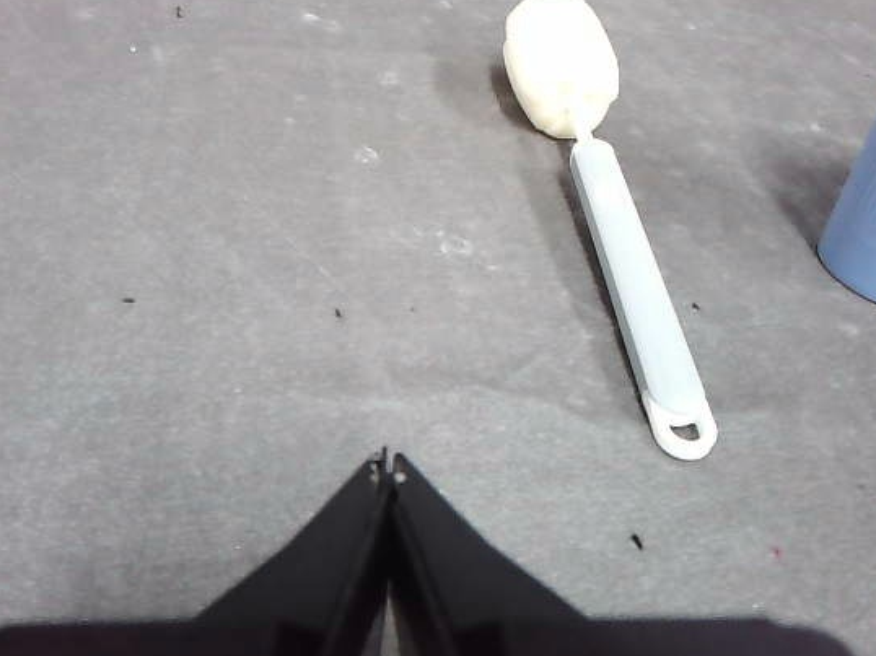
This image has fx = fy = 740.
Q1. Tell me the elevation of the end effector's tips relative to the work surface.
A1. 2.9in.

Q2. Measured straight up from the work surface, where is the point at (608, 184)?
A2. 0.8in.

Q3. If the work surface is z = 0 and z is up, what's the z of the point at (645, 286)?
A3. 0.6in.

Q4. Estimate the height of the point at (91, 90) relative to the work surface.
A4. 0.0in.

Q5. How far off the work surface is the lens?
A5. 7.2in.

